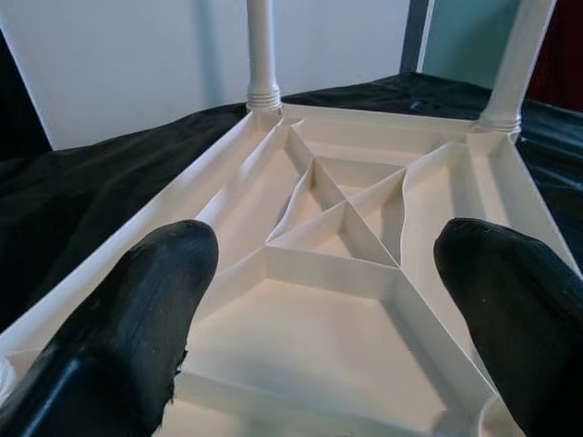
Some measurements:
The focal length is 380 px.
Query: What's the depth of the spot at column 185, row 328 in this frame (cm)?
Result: 8.5 centimeters
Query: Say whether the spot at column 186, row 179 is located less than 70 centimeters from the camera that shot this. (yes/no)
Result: yes
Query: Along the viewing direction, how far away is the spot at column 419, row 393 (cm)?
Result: 15.8 centimeters
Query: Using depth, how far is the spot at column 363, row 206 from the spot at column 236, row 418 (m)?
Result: 0.171 meters
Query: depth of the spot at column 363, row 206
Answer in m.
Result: 0.277 meters
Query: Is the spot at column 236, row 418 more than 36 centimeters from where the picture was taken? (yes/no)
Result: no
